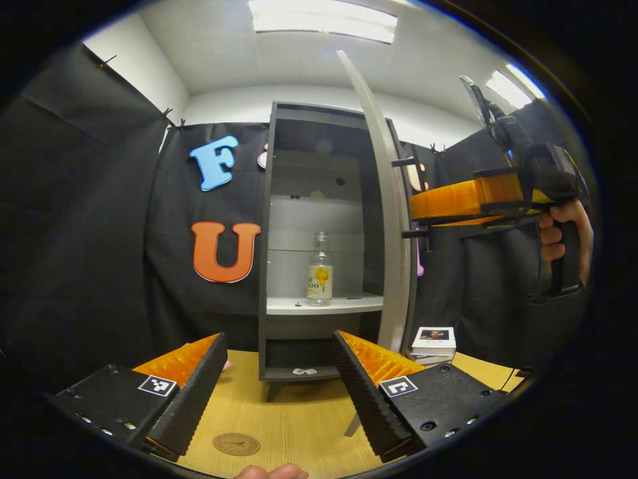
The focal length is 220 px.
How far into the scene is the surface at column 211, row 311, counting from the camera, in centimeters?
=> 77.6
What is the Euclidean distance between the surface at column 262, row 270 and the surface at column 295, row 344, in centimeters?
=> 36.7
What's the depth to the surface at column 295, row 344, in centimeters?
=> 60.1
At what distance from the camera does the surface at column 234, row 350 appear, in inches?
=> 29.3
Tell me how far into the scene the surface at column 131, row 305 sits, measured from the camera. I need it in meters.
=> 0.584
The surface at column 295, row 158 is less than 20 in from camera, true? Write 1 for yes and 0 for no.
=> 0
